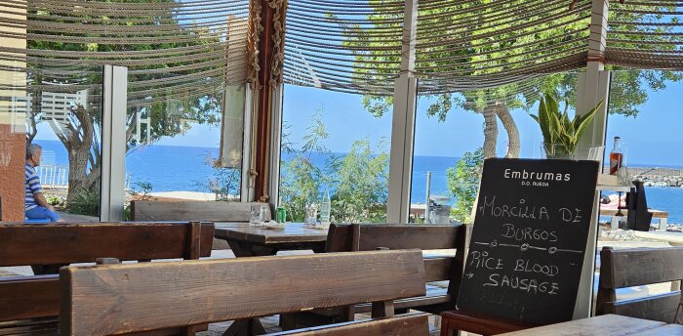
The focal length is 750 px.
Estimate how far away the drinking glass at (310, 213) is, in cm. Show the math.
Edges: (311, 203), (310, 226)
True span ≈ 14.8 cm
Apparent span = sqrt((311 - 310)^2 + (226 - 203)^2) = 23 px
Depth = focal length * true span / apparent span = 750 * 14.8 / 23 = 482.6 cm
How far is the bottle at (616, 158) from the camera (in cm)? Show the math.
Edges: (616, 136), (615, 175)
True span ≈ 19.5 cm
Apparent span = sqrt((616 - 615)^2 + (175 - 136)^2) = 39 px
Depth = focal length * true span / apparent span = 750 * 19.5 / 39 = 375.0 cm
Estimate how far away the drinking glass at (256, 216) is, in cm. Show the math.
Edges: (258, 204), (256, 226)
True span ≈ 13.9 cm
Apparent span = sqrt((258 - 256)^2 + (226 - 204)^2) = 22 px
Depth = focal length * true span / apparent span = 750 * 13.9 / 22 = 473.9 cm
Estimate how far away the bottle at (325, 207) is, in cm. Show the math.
Edges: (326, 189), (324, 224)
True span ≈ 23.0 cm
Apparent span = sqrt((326 - 324)^2 + (224 - 189)^2) = 35 px
Depth = focal length * true span / apparent span = 750 * 23.0 / 35 = 492.9 cm
